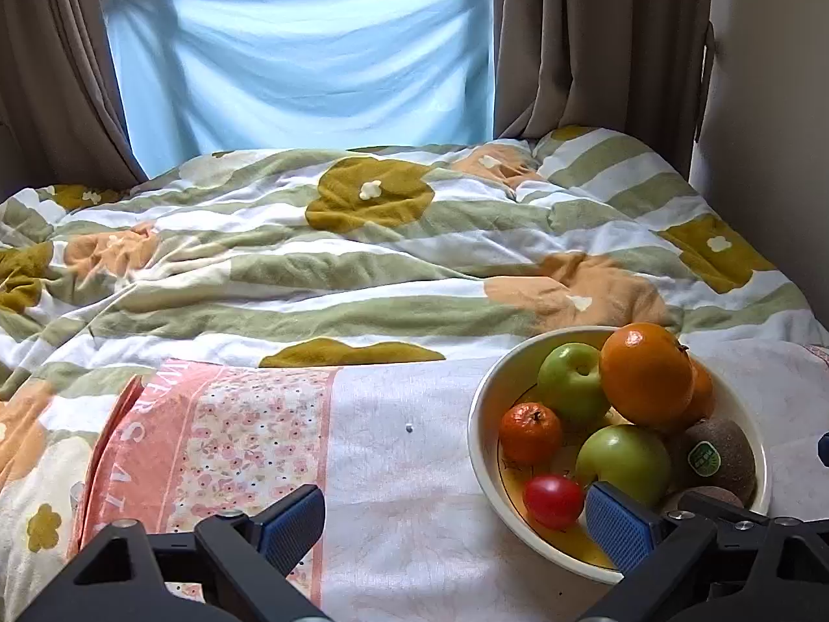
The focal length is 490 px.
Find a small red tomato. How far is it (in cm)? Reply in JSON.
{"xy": [554, 500], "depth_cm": 25.3}
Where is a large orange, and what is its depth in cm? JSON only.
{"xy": [644, 365], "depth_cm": 24.3}
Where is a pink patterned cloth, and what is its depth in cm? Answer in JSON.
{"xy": [200, 441], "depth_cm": 31.1}
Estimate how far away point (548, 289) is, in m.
0.717
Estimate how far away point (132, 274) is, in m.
0.756
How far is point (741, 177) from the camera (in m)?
1.043
